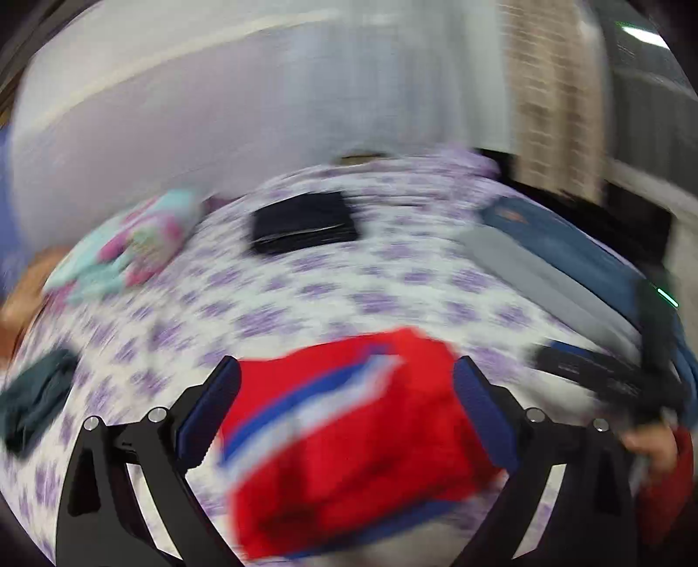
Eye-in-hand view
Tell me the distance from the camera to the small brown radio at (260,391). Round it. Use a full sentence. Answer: This image doesn't seem to have a small brown radio in it.
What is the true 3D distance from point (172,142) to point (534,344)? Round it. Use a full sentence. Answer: Point (534,344) lies at a distance from point (172,142) of about 102 centimetres.
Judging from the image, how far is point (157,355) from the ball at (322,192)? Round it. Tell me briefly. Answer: I can't spot any ball.
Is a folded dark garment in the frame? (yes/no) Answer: Yes
